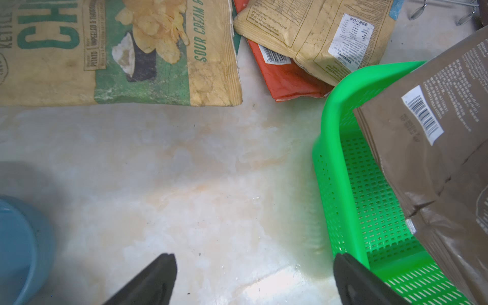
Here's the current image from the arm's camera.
The side of the gripper that the basket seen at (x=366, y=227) is on is the right.
The gripper's remaining advance to be level with the basket is 11.4 centimeters.
